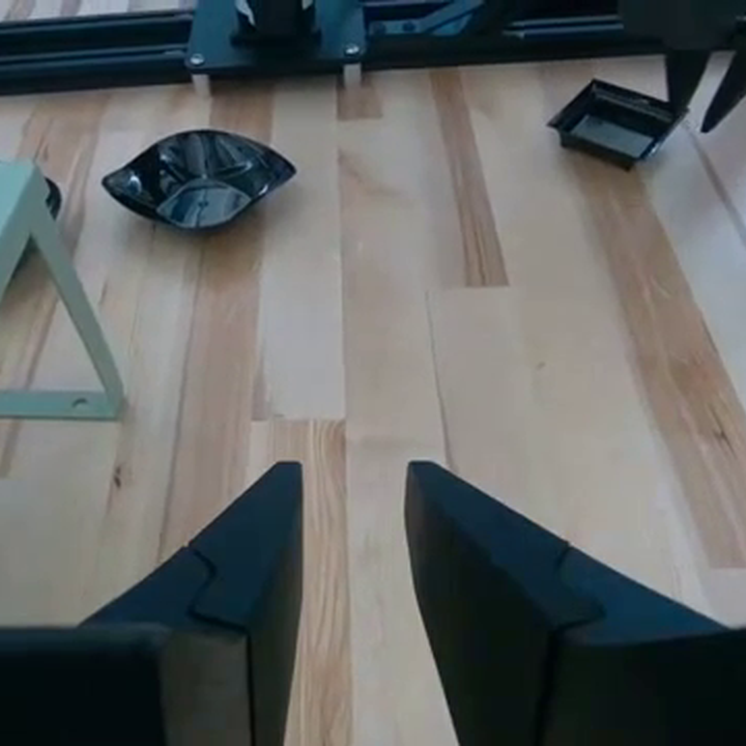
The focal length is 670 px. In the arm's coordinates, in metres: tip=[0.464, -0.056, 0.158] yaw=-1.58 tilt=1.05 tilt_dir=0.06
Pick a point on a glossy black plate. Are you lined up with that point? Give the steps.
Glossy black plate: pixel (206, 173)
Going straight down, the gripper lands at: (386, 732)
Offset right in the picture: about -0.079 m
Offset up in the picture: about 0.287 m
Picture right, in the arm's axes = (cos(yaw), sin(yaw)) = (cos(-1.58), sin(-1.58)) = (-0.009, -1.000)
Picture up, in the arm's axes = (-sin(yaw), cos(yaw)) = (1.000, -0.009)
Move = offset right * picture right + offset up * picture up = -0.079 * (-0.009, -1.000) + 0.287 * (1.000, -0.009) = (0.288, 0.076) m
Goal = tip + move = (0.464, -0.056) + (0.288, 0.076) = (0.752, 0.020) m
Length of the move = sqrt(0.288^2 + 0.076^2) = 0.298 m
Lined up (within 0.02 m)? 0.298 >= 0.02, so no
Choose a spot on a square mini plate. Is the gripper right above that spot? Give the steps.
Square mini plate: pixel (616, 123)
Going straight down, the gripper lands at: (386, 732)
Offset right in the picture: about 0.171 m
Offset up in the picture: about 0.329 m
Picture right, in the arm's axes = (cos(yaw), sin(yaw)) = (cos(-1.58), sin(-1.58)) = (-0.009, -1.000)
Picture up, in the arm's axes = (-sin(yaw), cos(yaw)) = (1.000, -0.009)
Move = offset right * picture right + offset up * picture up = 0.171 * (-0.009, -1.000) + 0.329 * (1.000, -0.009) = (0.327, -0.174) m
Goal = tip + move = (0.464, -0.056) + (0.327, -0.174) = (0.791, -0.230) m
Length of the move = sqrt(0.327^2 + (-0.174)^2) = 0.370 m
Lined up (within 0.02 m)? 0.370 >= 0.02, so no
